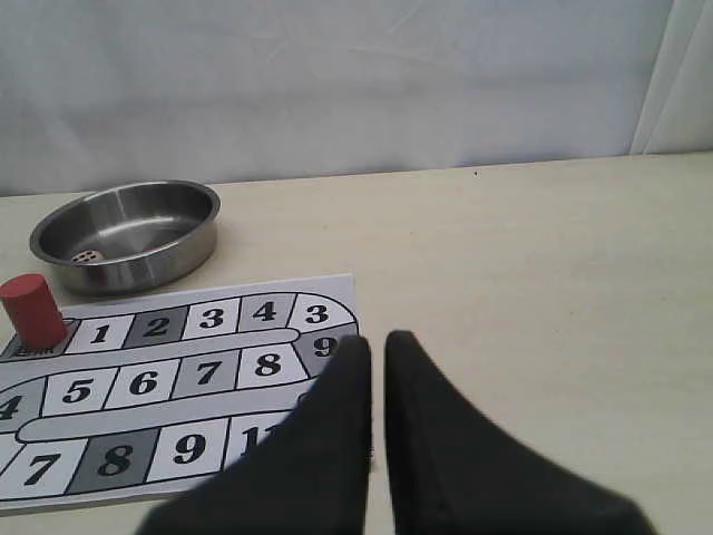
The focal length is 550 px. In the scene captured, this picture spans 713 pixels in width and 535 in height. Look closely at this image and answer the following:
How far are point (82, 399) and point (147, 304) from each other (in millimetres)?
112

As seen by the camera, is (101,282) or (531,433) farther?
(101,282)

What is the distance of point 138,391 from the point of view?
15.87 inches

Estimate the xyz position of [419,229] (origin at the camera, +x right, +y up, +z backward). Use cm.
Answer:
(6.9, 1.8, -58.6)

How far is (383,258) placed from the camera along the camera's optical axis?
1.768 ft

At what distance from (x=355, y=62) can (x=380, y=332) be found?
36.0 centimetres

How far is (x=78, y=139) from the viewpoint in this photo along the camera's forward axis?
2.309ft

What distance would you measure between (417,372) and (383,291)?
39.4 cm

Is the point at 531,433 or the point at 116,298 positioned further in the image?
the point at 116,298

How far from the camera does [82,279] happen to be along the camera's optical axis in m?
0.489

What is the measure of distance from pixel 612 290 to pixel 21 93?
692 millimetres

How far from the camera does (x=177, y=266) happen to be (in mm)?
512

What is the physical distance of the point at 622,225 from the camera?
22.19 inches

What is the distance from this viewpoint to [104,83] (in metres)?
0.667

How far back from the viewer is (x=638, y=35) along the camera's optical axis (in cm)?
64.1

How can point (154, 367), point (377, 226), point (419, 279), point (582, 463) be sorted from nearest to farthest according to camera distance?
point (582, 463) → point (154, 367) → point (419, 279) → point (377, 226)

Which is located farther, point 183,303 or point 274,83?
point 274,83

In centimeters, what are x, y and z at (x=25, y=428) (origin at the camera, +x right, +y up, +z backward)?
(-22.8, -12.6, -38.2)

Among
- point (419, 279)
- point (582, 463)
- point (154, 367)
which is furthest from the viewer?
point (419, 279)

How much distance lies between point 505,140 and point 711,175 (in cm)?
23.8

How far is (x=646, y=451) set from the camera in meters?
0.331

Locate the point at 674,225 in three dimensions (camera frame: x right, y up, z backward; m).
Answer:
(0.321, 0.020, -0.557)

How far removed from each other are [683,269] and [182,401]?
17.11 inches
